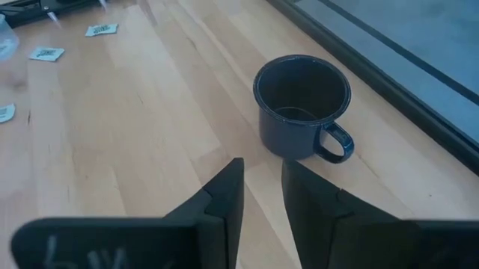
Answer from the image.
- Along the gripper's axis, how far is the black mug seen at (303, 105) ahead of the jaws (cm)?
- The black mug seen at (303, 105): 23.3 cm.
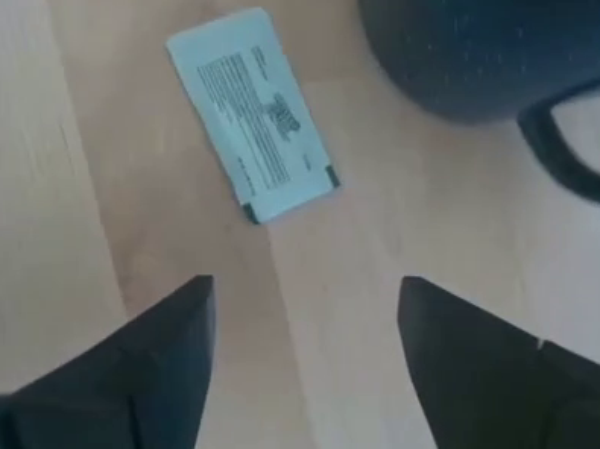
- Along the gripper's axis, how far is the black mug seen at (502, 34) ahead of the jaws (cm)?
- The black mug seen at (502, 34): 3.9 cm.
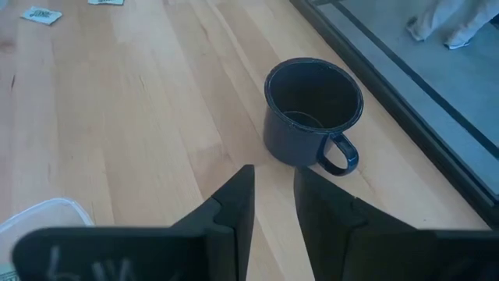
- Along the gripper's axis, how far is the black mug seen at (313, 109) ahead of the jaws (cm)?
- The black mug seen at (313, 109): 23.0 cm.
